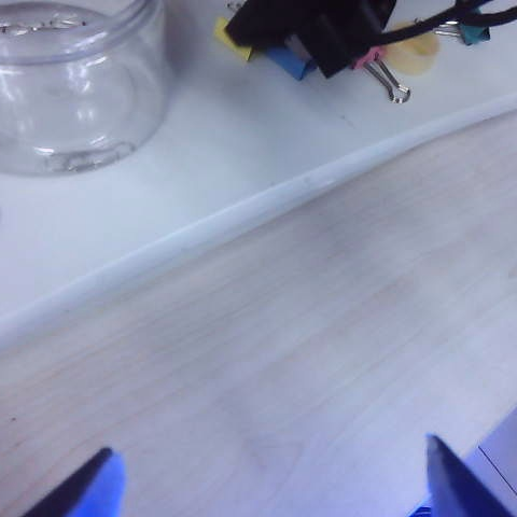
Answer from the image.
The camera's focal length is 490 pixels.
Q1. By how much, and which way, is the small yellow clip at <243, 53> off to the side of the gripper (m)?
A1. left by 0.034 meters

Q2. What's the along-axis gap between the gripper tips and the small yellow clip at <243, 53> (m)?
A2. about 0.223 meters

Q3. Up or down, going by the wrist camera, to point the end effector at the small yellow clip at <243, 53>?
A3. up

